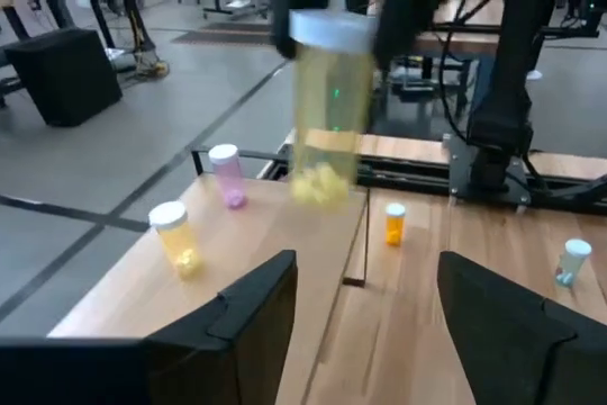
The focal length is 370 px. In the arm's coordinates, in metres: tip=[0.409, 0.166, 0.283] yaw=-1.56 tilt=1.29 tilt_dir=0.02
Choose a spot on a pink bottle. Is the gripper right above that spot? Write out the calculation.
Pink bottle: at (223, 153)
Spot straight below the gripper: (375, 268)
Offset right in the image ≈ -0.126 m
Offset up in the image ≈ 0.225 m
Image right, in the arm's axes = (cos(yaw), sin(yaw)) = (cos(-1.56), sin(-1.56)) = (0.011, -1.000)
Image up, in the arm's axes = (-sin(yaw), cos(yaw)) = (1.000, 0.011)
Move = offset right × image right + offset up × image up = -0.126 × (0.011, -1.000) + 0.225 × (1.000, 0.011) = (0.224, 0.128) m
Goal = tip + move = (0.409, 0.166) + (0.224, 0.128) = (0.633, 0.294) m
Distance to move = √(0.224² + 0.128²) = 0.258 m
Lined up (within 0.02 m)? 0.258 ≥ 0.02, so no
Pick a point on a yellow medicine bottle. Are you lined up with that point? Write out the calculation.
Yellow medicine bottle: at (168, 214)
Spot straight below the gripper: (375, 268)
Offset right in the image ≈ -0.145 m
Offset up in the image ≈ 0.138 m
Image right, in the arm's axes = (cos(yaw), sin(yaw)) = (cos(-1.56), sin(-1.56)) = (0.011, -1.000)
Image up, in the arm's axes = (-sin(yaw), cos(yaw)) = (1.000, 0.011)
Move = offset right × image right + offset up × image up = -0.145 × (0.011, -1.000) + 0.138 × (1.000, 0.011) = (0.136, 0.147) m
Goal = tip + move = (0.409, 0.166) + (0.136, 0.147) = (0.545, 0.313) m
Distance to move = √(0.136² + 0.147²) = 0.200 m
Lined up (within 0.02 m)? 0.200 ≥ 0.02, so no
